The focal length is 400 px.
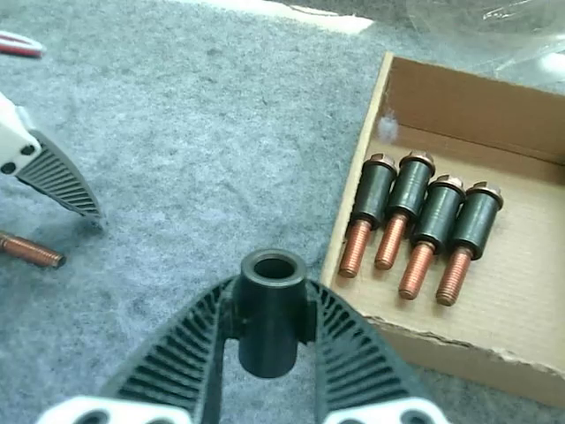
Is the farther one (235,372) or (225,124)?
(225,124)

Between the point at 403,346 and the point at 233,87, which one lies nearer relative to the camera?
the point at 403,346

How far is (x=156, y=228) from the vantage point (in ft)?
0.699

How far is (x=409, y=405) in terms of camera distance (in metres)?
0.074

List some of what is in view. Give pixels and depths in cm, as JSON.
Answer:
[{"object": "loose black sleeve", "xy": [269, 340], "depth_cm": 11.2}, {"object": "cardboard box", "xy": [494, 115], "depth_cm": 23.8}]

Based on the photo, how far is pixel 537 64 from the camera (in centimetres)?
30.4

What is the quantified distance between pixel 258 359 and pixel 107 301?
109 millimetres

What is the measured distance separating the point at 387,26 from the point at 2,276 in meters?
0.315

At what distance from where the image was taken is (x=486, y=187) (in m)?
0.215

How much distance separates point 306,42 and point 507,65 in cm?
15.2

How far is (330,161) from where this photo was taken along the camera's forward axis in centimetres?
24.6

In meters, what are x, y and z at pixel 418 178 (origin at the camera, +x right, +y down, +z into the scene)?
(0.069, -0.019, 0.219)

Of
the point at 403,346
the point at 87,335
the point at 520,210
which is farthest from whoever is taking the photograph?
the point at 520,210

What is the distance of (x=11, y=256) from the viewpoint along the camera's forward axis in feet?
0.654

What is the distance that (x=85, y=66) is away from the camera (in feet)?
0.911

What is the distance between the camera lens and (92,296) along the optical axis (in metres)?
0.192

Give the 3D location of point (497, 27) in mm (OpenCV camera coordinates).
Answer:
(169, -152, 329)

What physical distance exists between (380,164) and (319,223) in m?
0.047
